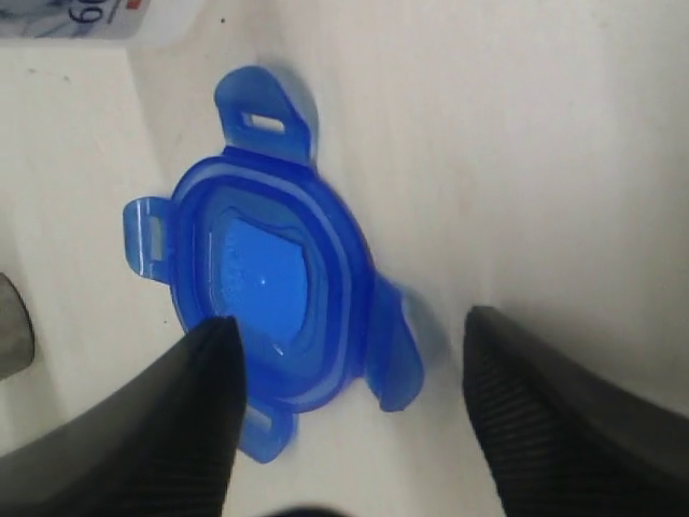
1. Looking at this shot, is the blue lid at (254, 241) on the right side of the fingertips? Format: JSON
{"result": false}
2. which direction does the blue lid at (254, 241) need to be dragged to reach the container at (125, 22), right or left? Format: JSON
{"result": "left"}
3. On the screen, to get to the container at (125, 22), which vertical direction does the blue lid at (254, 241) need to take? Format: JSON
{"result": "up"}
